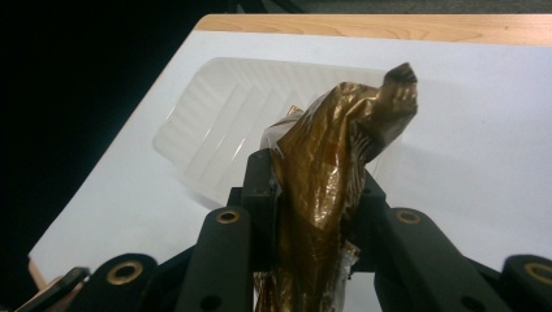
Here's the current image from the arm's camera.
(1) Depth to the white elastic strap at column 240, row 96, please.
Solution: No white elastic strap in view, so I can't say.
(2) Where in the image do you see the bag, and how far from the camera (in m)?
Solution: column 339, row 150, 0.074m
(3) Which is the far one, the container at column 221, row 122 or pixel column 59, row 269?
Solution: pixel column 59, row 269
